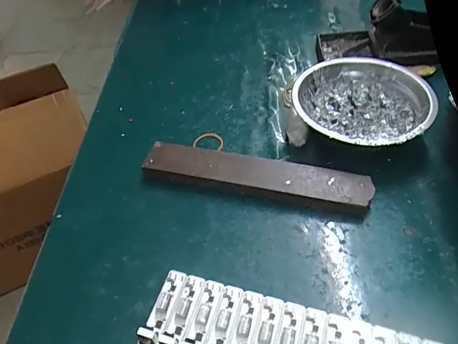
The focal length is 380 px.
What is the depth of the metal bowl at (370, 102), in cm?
38.3
